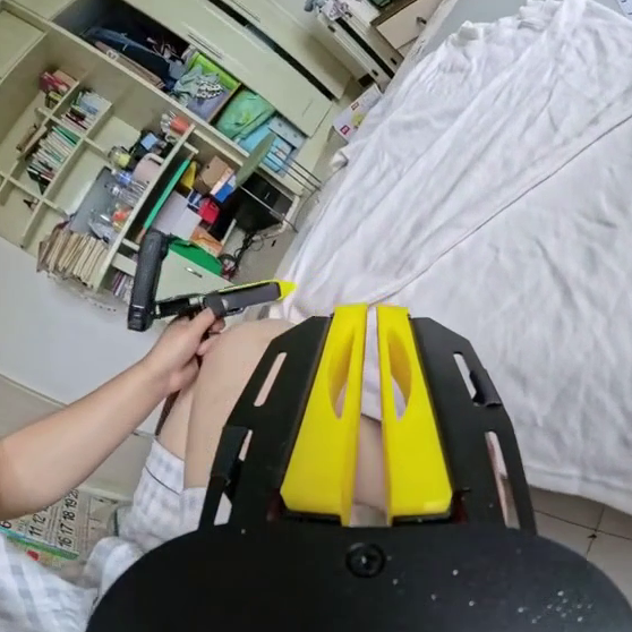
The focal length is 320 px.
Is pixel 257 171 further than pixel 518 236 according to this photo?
Yes

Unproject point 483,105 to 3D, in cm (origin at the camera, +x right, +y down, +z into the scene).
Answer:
(21.5, -28.8, 33.5)

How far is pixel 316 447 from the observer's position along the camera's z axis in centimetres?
7.0

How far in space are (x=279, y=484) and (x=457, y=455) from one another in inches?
1.56

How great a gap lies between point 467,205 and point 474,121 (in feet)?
0.52

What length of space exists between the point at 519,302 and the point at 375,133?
19.49 inches

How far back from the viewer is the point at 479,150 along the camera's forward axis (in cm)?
30.8

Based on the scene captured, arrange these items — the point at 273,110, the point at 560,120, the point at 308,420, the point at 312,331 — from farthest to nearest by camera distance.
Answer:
the point at 273,110 → the point at 560,120 → the point at 312,331 → the point at 308,420

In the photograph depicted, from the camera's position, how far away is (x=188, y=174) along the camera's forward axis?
2.31 meters

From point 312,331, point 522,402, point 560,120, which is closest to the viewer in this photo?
point 312,331

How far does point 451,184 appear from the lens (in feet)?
1.05

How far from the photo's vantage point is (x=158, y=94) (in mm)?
1813

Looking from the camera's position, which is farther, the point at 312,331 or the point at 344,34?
the point at 344,34

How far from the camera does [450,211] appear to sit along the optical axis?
0.992 feet

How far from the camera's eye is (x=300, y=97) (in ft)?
7.71

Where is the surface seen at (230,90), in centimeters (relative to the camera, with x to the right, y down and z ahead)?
(-72.4, -171.4, 208.4)

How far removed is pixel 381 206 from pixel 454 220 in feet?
0.45

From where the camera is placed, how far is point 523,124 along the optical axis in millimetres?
267

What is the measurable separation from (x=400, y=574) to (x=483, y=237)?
0.28 meters

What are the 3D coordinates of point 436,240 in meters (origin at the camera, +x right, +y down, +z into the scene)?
(0.120, -0.077, 0.300)

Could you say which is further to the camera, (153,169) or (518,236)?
(153,169)

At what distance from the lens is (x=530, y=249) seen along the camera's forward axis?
215mm

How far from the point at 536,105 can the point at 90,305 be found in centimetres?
295.4
